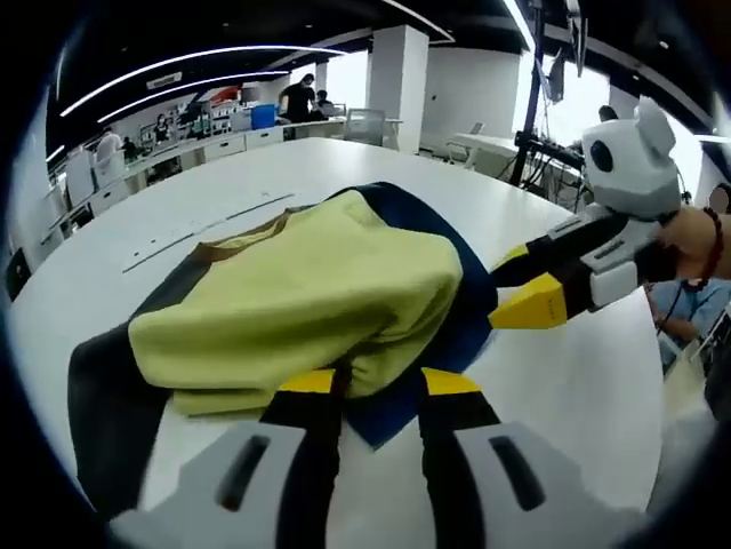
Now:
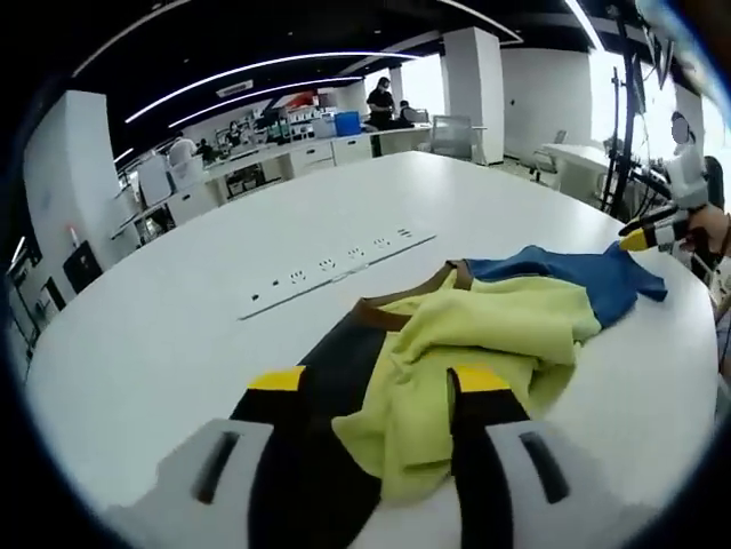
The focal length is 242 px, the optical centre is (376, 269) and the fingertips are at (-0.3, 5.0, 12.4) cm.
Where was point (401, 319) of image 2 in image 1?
[229, 253]
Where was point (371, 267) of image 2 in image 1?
[229, 220]
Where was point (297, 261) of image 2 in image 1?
[176, 222]
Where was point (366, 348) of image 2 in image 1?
[193, 276]
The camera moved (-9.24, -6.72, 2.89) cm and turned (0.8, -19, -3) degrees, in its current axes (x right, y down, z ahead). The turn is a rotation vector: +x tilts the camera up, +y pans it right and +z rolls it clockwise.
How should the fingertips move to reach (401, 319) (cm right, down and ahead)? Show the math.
Match in image 1: (229, 253)
Lens distortion: too large to triangulate
Depth: about 21.8 cm
Right of the camera = (x - centre x) * depth / focal length = (401 - 376) * 21.8 / 242 = 2.3 cm
Down from the camera = (y - centre y) * depth / focal length = (319 - 269) * 21.8 / 242 = 4.5 cm
Offset = (right, down, depth) - fingertips = (2.3, 4.5, 21.8) - (-0.3, 5.0, 12.4) = (2.6, -0.5, 9.4) cm
Would closing now pinch that exact spot? no
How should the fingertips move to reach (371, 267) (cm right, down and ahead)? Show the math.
Match in image 1: (229, 220)
Lens distortion: too large to triangulate
Depth: about 30.5 cm
Right of the camera = (x - centre x) * depth / focal length = (371 - 376) * 30.5 / 242 = -0.6 cm
Down from the camera = (y - centre y) * depth / focal length = (267 - 269) * 30.5 / 242 = -0.3 cm
Offset = (right, down, depth) - fingertips = (-0.6, -0.3, 30.5) - (-0.3, 5.0, 12.4) = (-0.3, -5.3, 18.1) cm
Would closing now pinch that exact spot? no
